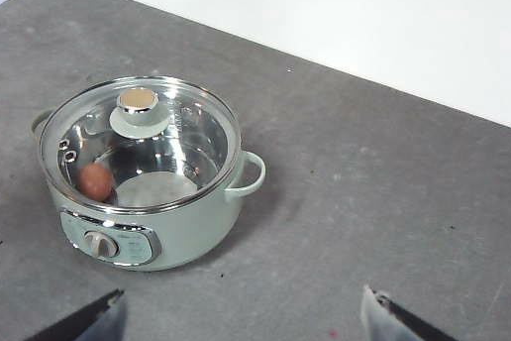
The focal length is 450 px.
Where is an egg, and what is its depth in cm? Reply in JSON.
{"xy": [96, 181], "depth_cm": 56.6}
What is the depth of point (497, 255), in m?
0.625
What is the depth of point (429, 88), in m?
0.822
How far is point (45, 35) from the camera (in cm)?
87.6
